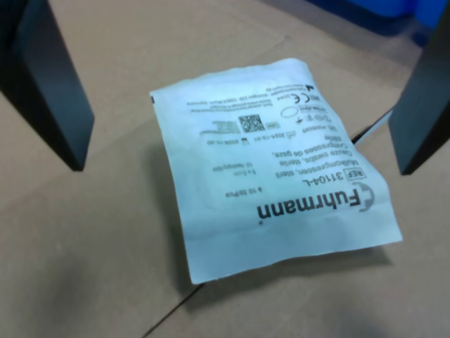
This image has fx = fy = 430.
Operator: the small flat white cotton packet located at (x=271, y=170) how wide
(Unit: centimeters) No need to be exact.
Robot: 7 centimeters or so.
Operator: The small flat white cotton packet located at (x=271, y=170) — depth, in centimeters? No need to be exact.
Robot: Close to 15 centimeters.
